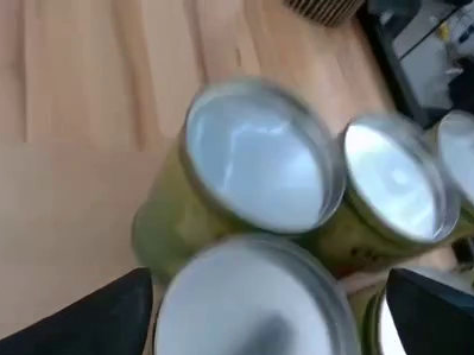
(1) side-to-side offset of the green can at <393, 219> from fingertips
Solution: Right by 5.4 centimeters.
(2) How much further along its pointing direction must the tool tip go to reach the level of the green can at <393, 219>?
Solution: 5.5 centimeters.
